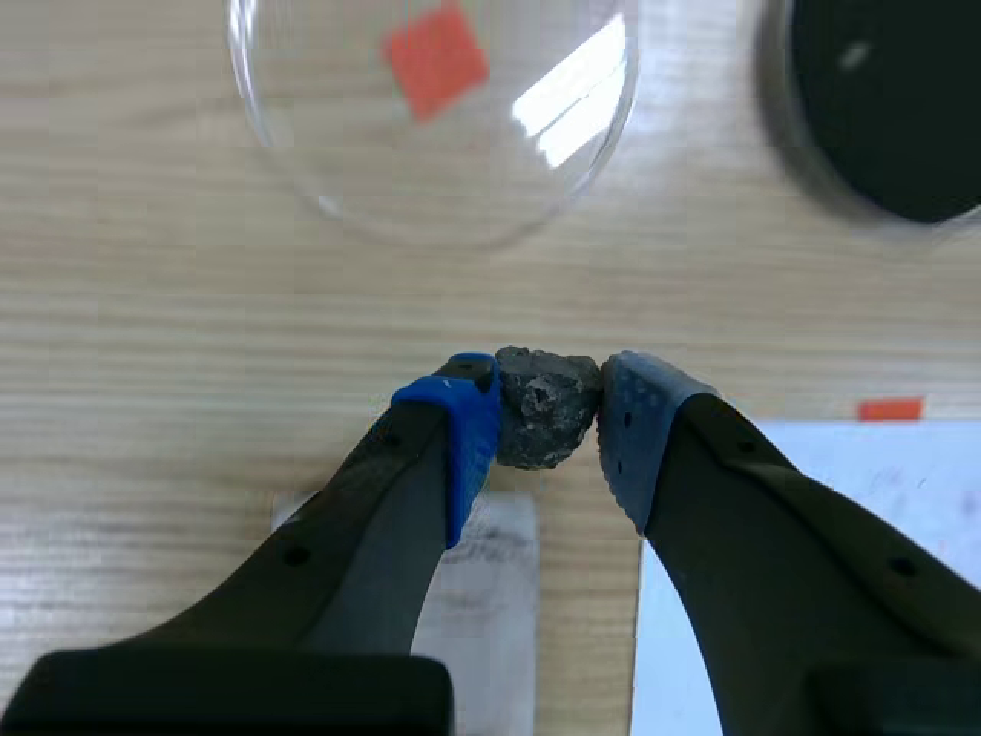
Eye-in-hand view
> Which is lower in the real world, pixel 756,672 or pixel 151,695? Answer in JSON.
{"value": "pixel 756,672"}
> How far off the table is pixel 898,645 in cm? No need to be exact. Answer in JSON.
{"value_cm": 10}
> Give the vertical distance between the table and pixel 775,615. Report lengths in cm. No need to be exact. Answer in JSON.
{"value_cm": 8}
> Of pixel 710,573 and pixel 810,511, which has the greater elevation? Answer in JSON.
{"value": "pixel 810,511"}
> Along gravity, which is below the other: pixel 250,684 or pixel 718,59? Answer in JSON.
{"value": "pixel 718,59"}
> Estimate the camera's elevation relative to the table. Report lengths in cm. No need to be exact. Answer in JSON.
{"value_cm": 15}
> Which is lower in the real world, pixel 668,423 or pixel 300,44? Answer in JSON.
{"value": "pixel 300,44"}
